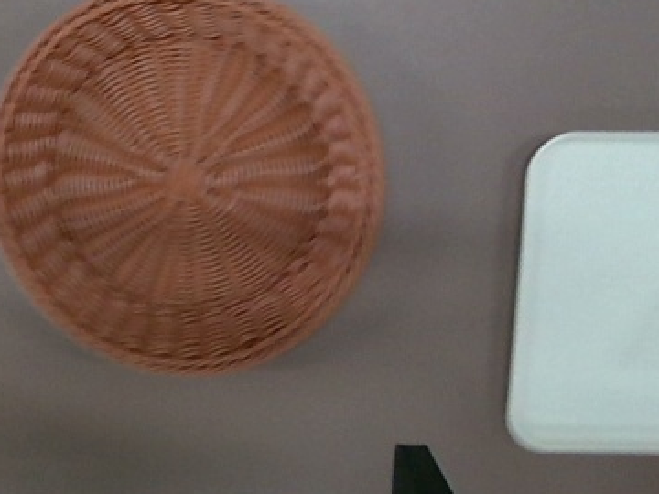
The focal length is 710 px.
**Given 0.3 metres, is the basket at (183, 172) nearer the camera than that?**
No.

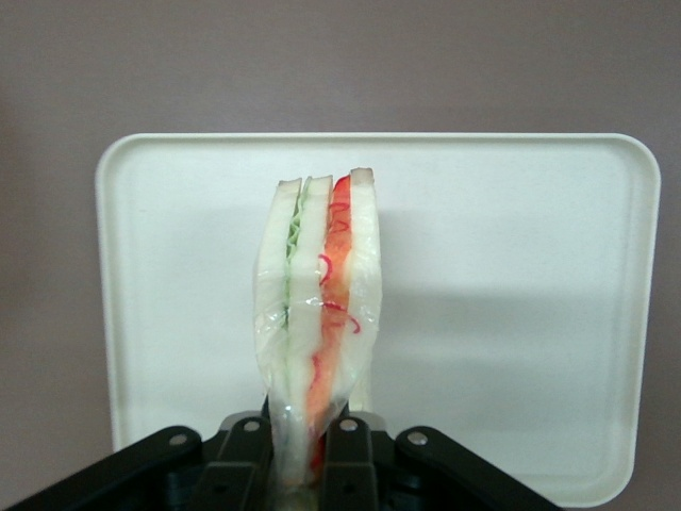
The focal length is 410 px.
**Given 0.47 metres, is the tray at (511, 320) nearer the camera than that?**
Yes.

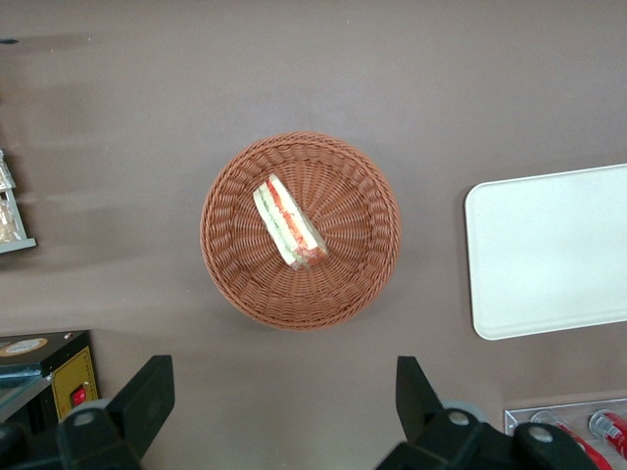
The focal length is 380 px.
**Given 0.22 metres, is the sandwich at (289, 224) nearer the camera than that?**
No.

